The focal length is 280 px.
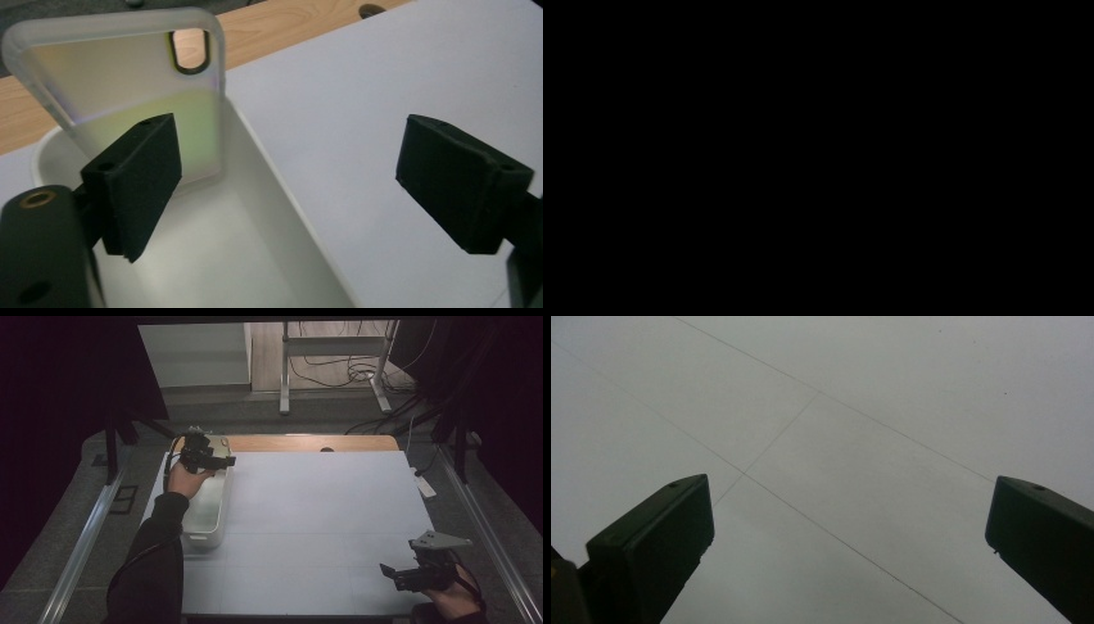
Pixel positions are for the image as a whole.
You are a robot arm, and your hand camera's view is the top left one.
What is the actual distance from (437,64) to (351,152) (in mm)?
183

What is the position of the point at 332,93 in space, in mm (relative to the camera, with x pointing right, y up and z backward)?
(63, 64, -291)

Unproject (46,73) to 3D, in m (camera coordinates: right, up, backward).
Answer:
(-0.081, 0.029, -0.099)

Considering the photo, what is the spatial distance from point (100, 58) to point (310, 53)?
24.7cm

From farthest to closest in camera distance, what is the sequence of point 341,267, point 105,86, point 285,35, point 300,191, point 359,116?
point 285,35, point 359,116, point 300,191, point 341,267, point 105,86

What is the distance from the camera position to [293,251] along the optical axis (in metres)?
0.161

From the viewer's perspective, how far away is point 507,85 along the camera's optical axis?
1.118ft

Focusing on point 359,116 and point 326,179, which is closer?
point 326,179

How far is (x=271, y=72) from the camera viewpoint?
0.290 meters

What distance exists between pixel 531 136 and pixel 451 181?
331mm

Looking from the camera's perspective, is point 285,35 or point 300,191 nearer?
point 300,191

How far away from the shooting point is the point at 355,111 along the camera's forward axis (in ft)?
0.937

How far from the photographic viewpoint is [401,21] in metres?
0.366

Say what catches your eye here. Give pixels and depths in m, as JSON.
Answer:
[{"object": "white tray", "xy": [282, 212], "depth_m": 0.149}]

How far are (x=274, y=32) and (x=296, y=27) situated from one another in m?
0.033

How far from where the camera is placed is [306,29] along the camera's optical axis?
0.358 meters

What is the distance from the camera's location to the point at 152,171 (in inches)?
3.34

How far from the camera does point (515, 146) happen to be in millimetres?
297
